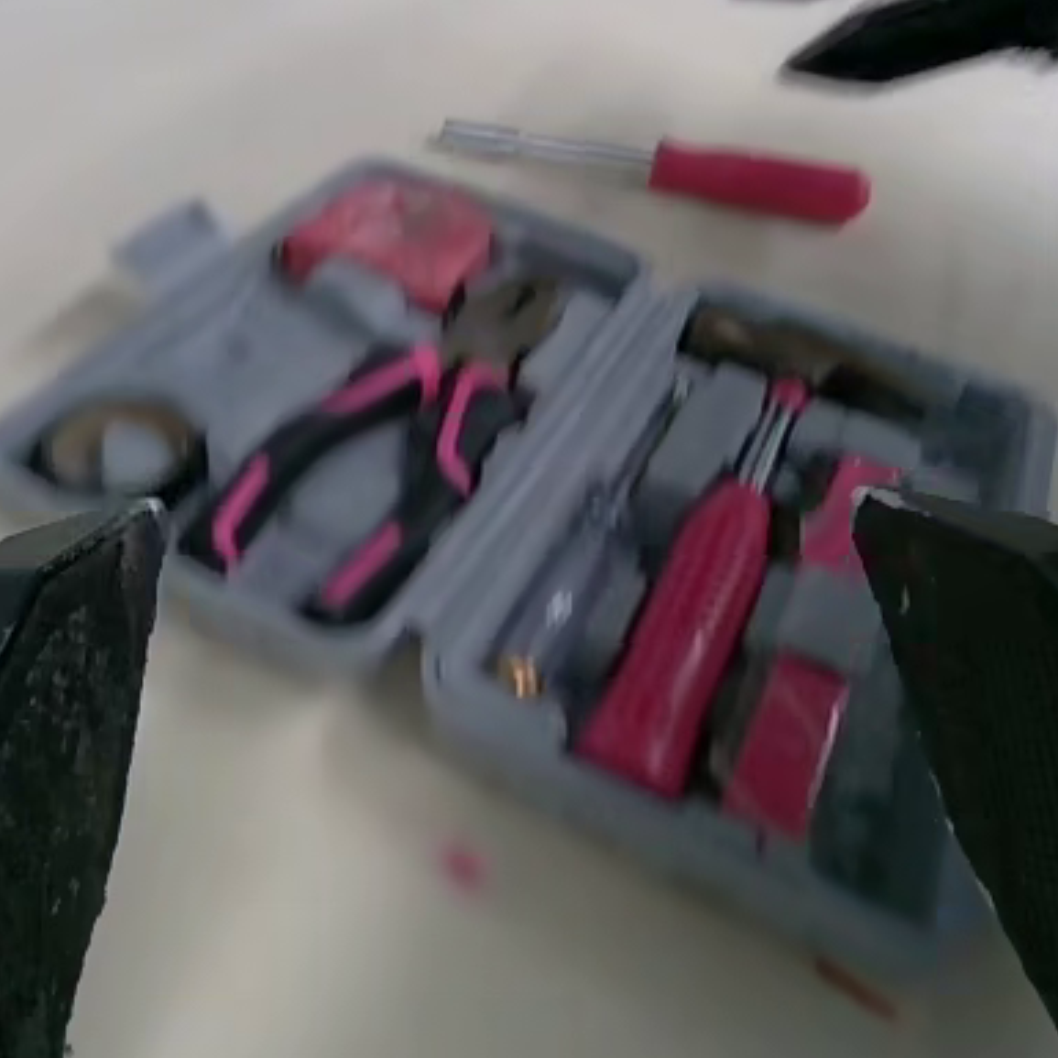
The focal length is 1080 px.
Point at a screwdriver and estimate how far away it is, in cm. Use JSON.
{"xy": [784, 188], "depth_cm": 42.5}
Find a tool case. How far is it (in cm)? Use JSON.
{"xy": [240, 342], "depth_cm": 32.5}
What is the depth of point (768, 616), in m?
0.255
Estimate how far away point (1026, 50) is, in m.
0.337
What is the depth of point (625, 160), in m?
0.450
